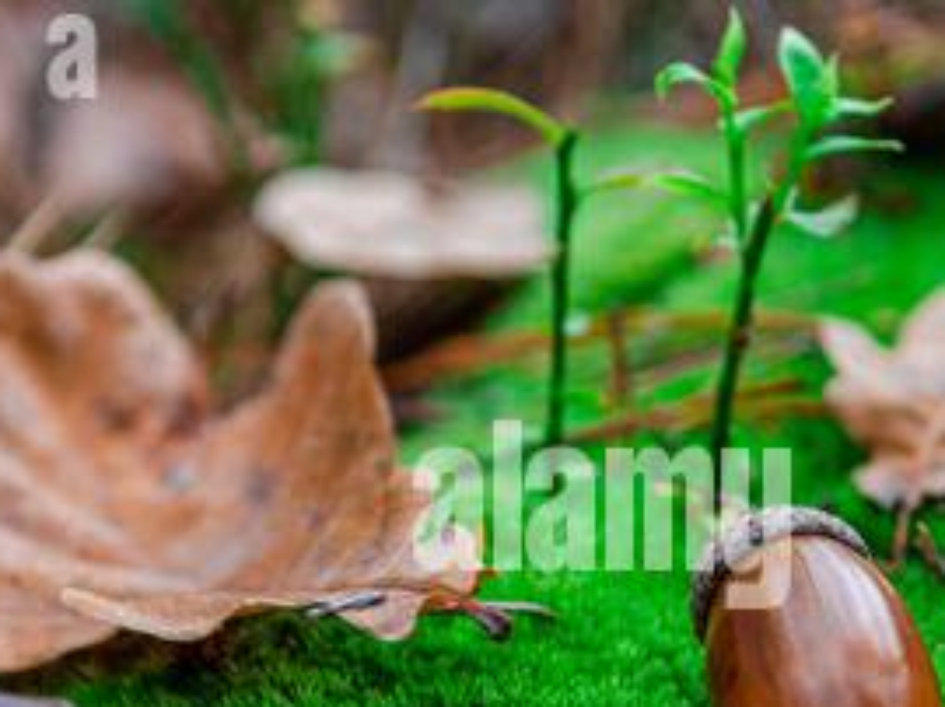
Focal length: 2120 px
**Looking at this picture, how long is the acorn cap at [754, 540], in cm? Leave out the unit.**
1.6

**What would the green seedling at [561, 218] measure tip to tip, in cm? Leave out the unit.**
3.8

